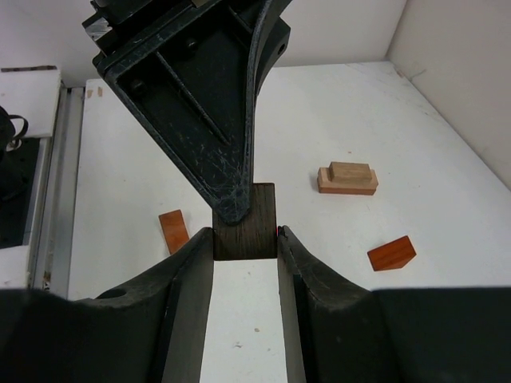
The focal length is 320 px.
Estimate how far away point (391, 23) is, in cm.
71.7
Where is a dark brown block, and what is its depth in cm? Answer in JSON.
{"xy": [251, 239], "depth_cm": 14.1}
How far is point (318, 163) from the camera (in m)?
0.535
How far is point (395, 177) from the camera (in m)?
0.533
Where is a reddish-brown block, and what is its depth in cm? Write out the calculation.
Location: (394, 254)
Opposite edges: (372, 265), (413, 248)
Size in pixels = sqrt((413 - 372)^2 + (265 - 248)^2) = 44 px
Physical size ≈ 5.6 cm
Depth = focal length * physical size / size in pixels = 320 * 5.6 / 44 = 40.7 cm
